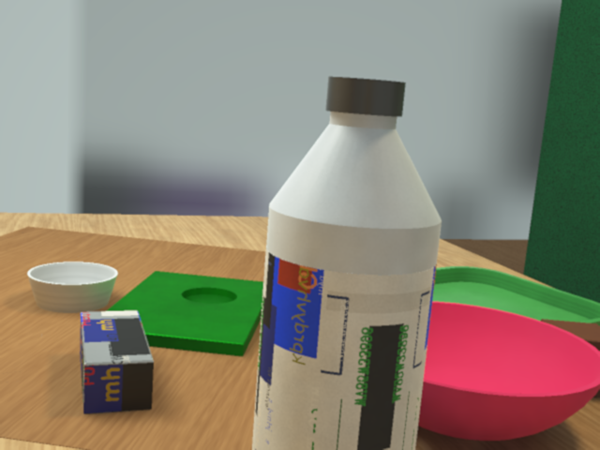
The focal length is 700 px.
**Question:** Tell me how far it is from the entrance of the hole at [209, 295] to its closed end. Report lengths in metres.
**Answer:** 0.006 m

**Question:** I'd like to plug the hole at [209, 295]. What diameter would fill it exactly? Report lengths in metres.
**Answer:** 0.042 m

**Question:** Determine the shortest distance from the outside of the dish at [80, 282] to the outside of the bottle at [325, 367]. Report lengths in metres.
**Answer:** 0.217 m

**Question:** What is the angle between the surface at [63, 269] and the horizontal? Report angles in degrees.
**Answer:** 76 deg

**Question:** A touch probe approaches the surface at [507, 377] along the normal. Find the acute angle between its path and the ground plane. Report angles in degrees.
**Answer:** 52 deg

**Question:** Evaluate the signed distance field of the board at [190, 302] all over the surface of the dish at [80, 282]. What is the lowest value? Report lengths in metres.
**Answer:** 0.010 m

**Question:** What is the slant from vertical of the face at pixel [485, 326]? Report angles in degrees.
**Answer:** 28 deg

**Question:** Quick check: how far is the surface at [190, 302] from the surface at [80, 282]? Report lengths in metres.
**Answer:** 0.095 m

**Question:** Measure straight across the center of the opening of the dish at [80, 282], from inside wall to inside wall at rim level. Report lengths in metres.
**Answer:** 0.059 m

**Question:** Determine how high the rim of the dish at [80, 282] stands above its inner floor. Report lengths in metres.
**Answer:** 0.020 m

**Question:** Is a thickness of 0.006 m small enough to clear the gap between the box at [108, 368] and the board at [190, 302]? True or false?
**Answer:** true

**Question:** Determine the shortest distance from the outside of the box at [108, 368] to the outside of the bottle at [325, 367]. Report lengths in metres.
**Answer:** 0.069 m

